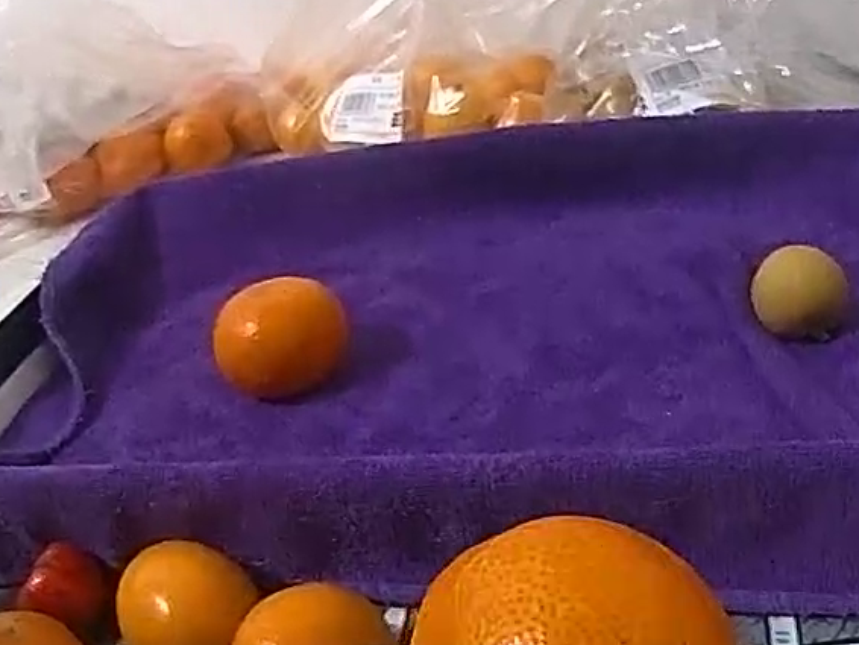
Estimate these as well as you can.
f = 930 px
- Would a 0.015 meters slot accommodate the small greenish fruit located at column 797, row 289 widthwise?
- No
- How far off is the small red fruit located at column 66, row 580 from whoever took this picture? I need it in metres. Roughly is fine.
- 0.20 meters
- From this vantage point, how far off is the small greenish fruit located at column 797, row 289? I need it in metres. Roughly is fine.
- 0.25 meters
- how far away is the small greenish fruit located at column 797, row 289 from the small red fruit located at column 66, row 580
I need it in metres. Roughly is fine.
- 0.21 meters
